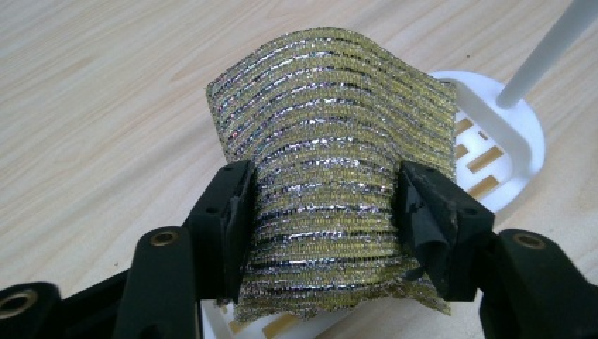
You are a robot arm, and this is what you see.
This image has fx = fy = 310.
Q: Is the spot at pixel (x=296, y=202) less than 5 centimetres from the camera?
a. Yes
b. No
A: b
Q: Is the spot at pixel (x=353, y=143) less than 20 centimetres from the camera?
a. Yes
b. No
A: a
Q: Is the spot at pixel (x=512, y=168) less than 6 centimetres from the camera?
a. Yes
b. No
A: b
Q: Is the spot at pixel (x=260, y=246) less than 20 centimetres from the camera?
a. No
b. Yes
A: b
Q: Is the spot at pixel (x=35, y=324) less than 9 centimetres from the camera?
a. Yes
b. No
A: a
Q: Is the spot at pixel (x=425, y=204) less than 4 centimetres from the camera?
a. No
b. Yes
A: a
